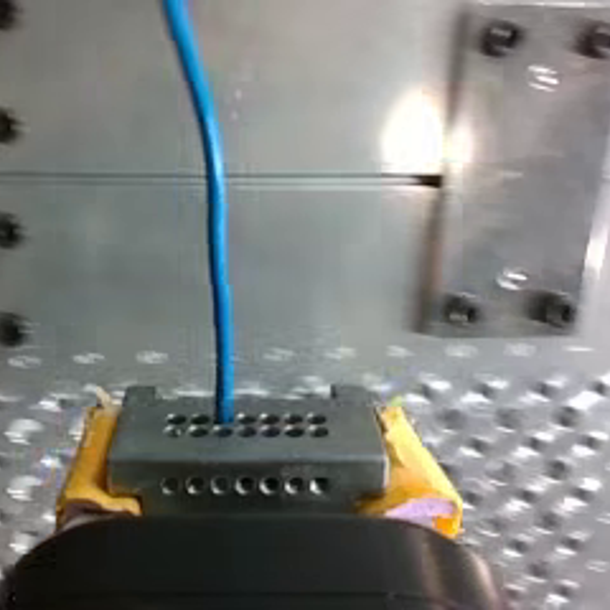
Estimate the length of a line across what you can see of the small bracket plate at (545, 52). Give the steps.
Physical span ≈ 4.8 cm
Edges: (448, 160), (602, 180)
Apparent span = √((602 − 448)² + (180 − 160)²) = 155 px
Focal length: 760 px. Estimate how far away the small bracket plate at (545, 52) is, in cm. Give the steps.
Depth = focal length × physical span / apparent span = 760 × 4.8 / 155 = 23.5 cm
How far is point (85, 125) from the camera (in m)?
0.219
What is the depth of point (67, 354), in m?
0.238
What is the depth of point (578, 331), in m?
0.249
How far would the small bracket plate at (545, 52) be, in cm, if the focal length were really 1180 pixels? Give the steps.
Depth = focal length × physical span / apparent span = 1180 × 4.8 / 155 = 36.5 cm
